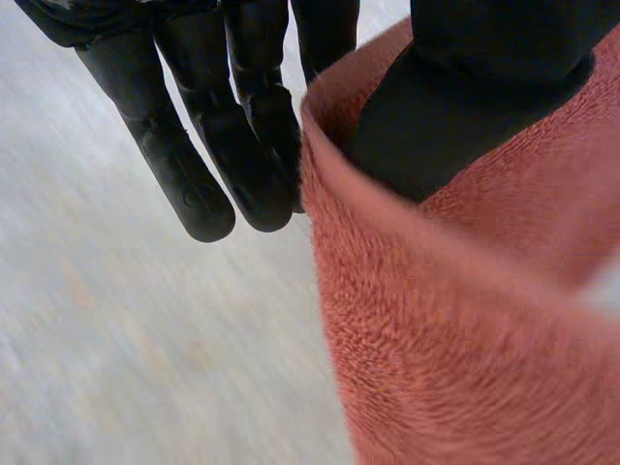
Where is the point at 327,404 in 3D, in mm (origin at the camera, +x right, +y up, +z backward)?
(24, -241, -542)

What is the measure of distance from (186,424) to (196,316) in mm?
150

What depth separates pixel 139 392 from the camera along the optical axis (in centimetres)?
53.6

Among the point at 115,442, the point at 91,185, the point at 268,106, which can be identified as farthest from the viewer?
the point at 91,185

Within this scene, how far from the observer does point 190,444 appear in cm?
51.6

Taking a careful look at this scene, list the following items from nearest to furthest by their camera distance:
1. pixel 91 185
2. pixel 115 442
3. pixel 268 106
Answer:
pixel 268 106
pixel 115 442
pixel 91 185

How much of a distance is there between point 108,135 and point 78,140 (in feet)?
0.164

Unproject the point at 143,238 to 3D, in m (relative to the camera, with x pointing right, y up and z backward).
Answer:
(-0.272, -0.005, -0.618)

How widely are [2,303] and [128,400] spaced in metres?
0.249

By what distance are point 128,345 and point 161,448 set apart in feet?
0.493

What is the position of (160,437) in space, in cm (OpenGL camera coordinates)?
(-20.6, -27.7, -51.7)

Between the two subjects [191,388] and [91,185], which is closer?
[191,388]

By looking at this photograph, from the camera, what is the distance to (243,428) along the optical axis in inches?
20.68

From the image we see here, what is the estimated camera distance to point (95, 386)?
53.6cm

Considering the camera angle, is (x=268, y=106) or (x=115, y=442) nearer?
(x=268, y=106)

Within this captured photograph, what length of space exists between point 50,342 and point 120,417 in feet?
0.507

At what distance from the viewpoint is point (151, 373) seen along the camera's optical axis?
546 mm

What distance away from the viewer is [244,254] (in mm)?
617

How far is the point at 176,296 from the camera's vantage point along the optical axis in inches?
23.13

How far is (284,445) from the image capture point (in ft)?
1.706

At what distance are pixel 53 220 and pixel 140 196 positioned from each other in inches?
5.61

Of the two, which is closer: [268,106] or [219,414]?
[268,106]

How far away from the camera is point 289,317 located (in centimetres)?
58.5
